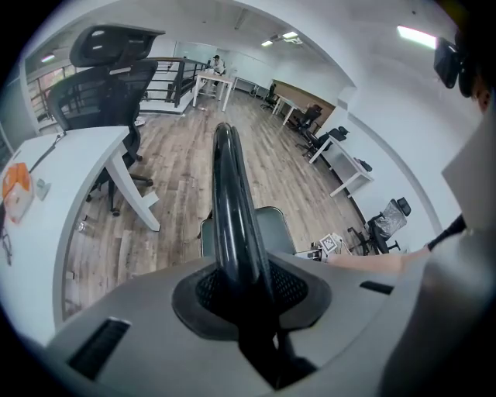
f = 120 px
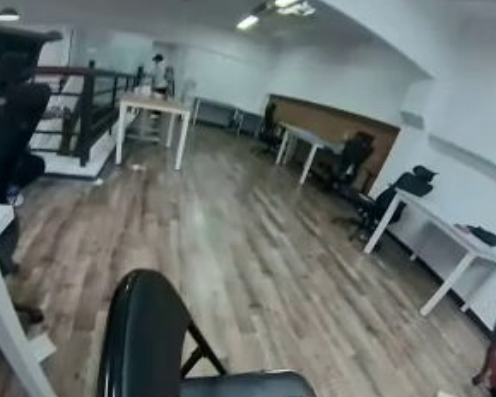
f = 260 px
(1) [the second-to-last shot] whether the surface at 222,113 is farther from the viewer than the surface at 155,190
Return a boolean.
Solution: True
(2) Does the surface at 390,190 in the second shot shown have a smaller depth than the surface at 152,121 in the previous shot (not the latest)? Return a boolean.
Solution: False
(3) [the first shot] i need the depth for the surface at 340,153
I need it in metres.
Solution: 2.54 metres
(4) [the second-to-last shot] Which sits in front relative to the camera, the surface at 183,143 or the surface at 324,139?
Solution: The surface at 183,143
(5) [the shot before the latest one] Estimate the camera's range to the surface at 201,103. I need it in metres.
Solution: 2.40 metres
